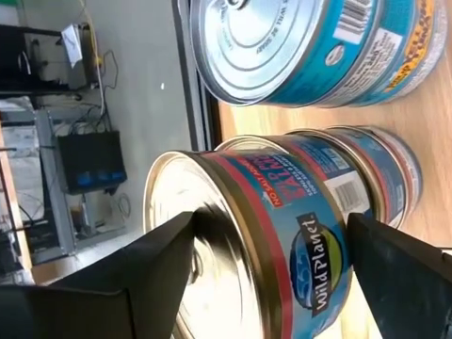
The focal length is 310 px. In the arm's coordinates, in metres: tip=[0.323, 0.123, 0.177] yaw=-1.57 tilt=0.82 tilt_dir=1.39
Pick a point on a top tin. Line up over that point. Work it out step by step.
Top tin: pixel (263, 235)
Going straight down, the gripper lands at: (274, 225)
Error right in the image ~ 0.011 m (measured in the arm's xy plane; from this camera angle, the point appears left of the landing spot)
Error up in the image ~ 0.005 m (measured in the arm's xy plane; from this camera angle, the point appears below the landing spot)
Image right, in the arm's axes = (cos(yaw), sin(yaw)) = (cos(-1.57), sin(-1.57)) = (0.001, -1.000)
Image up, in the arm's axes = (-sin(yaw), cos(yaw)) = (1.000, 0.001)
Move = error right * image right + error up * image up = 0.011 * (0.001, -1.000) + 0.005 * (1.000, 0.001) = (0.005, -0.011) m
New position = tip + move = (0.323, 0.123) + (0.005, -0.011) = (0.328, 0.112) m
Distance to move = sqrt(0.005**2 + (-0.011)**2) = 0.012 m
Lined up to begin with (within 0.02 m)? 0.012 < 0.02, so yes
